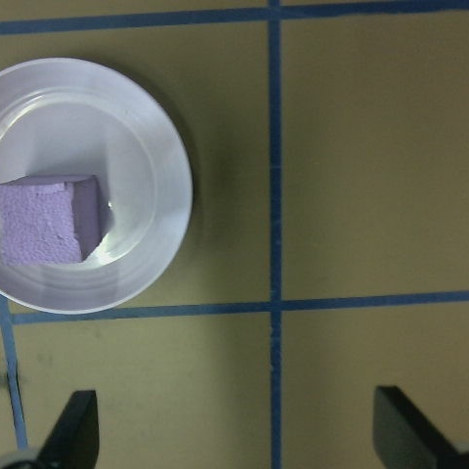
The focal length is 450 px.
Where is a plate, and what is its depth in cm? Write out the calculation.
Location: (50, 116)
Edge pixels: (63, 59), (63, 312)
Apparent size = 312 − 59 = 253 px
Physical size ≈ 19.7 cm
Distance from the camera = focal length × physical size ÷ apparent size = 450 × 19.7 ÷ 253 = 35.0 cm
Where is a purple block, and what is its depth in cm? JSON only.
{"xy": [48, 212], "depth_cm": 31.4}
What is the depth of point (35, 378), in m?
0.413
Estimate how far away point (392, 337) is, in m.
0.404
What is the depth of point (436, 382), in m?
0.414
